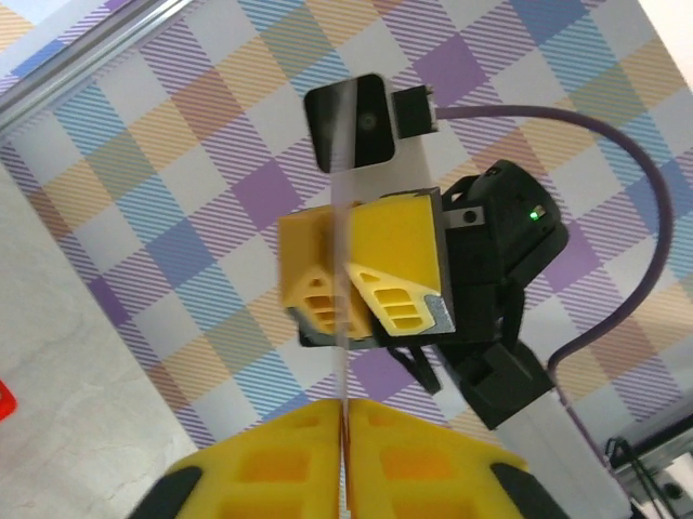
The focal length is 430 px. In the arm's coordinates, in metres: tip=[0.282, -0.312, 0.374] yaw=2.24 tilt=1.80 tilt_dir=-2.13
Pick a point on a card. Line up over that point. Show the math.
Card: at (342, 216)
Going straight down, the gripper lands: below the image
Gap right in the image ≈ -0.039 m
Gap up in the image ≈ 0.035 m
Image right, in the arm's axes = (cos(yaw), sin(yaw)) = (cos(2.24), sin(2.24)) = (-0.620, 0.784)
Image up, in the arm's axes = (-sin(yaw), cos(yaw)) = (-0.784, -0.620)
Move = gap right × image right + gap up × image up = -0.039 × (-0.620, 0.784) + 0.035 × (-0.784, -0.620) = (-0.003, -0.052) m
Target = tip + move = (0.282, -0.312) + (-0.003, -0.052) = (0.279, -0.364) m
Length of the move = √((-0.003)² + (-0.052)²) = 0.052 m
Lined up already (within 0.02 m)? 0.052 ≥ 0.02, so no
